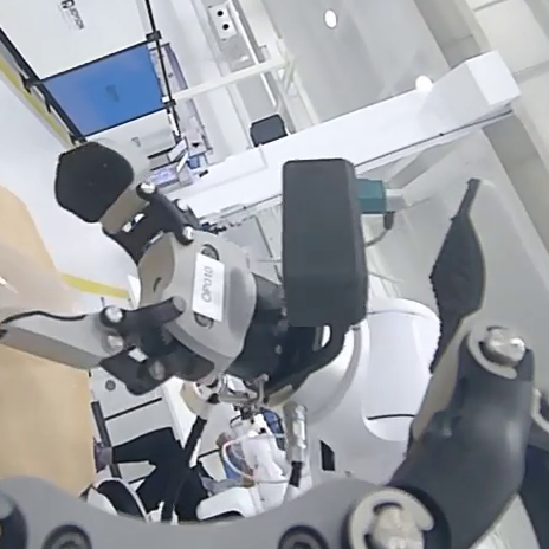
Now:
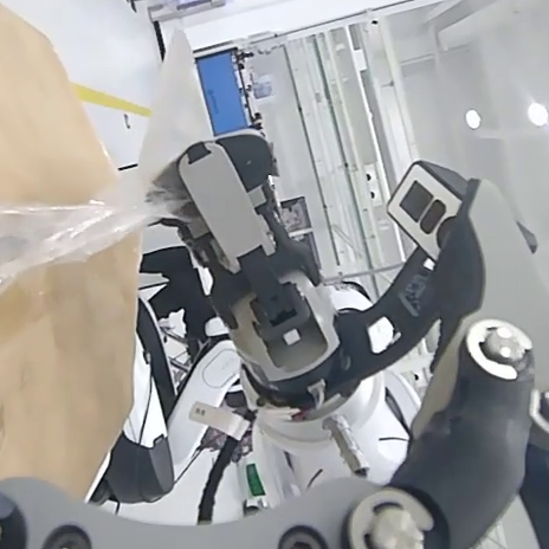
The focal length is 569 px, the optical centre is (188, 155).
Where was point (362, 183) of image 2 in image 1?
hidden
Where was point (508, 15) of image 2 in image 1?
[460, 167]
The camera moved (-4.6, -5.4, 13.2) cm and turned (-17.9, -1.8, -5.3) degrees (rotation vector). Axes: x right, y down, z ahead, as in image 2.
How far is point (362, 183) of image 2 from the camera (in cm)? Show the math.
In image 1: hidden, so can't triangulate
Depth ≈ 712.0 cm
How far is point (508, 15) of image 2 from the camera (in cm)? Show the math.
In image 1: (460, 167)
Lens distortion: small
With the camera's turn undone = (460, 167) rotated by (17.9, 1.8, 5.3) degrees = (499, 11)
Shift in x = 499 − 508 = -9 px, too small to triangulate
Depth ≈ 568.8 cm
